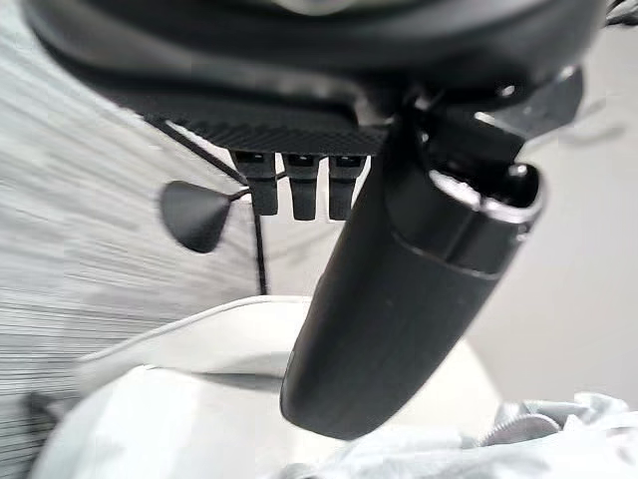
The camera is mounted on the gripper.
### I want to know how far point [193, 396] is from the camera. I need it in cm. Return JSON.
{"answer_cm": 37.5}

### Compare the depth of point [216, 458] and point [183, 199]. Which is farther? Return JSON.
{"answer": "point [183, 199]"}

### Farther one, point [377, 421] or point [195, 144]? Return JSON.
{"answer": "point [195, 144]"}

